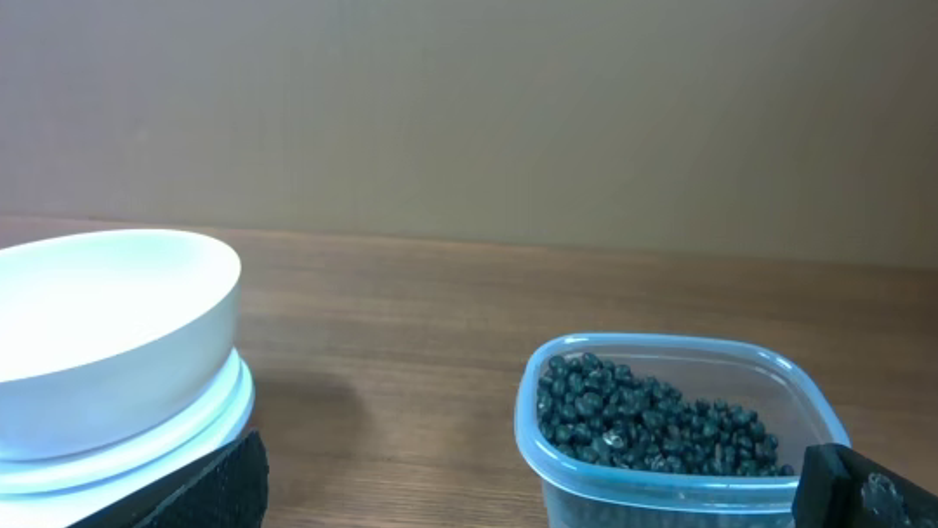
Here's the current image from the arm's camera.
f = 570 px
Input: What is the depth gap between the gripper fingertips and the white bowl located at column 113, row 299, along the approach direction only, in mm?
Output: 250
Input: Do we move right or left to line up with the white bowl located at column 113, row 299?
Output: left
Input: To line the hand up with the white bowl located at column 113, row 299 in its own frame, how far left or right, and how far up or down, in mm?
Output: 284 left and 103 down
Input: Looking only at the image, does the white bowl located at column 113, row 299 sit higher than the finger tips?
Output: yes
